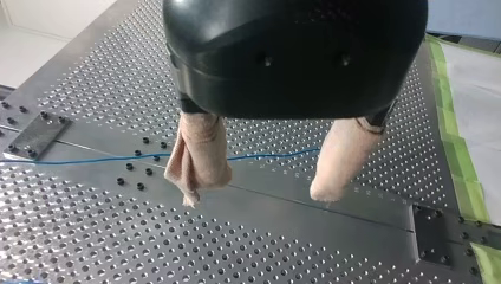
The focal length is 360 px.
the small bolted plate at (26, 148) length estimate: 96 mm
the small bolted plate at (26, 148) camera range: 539 mm
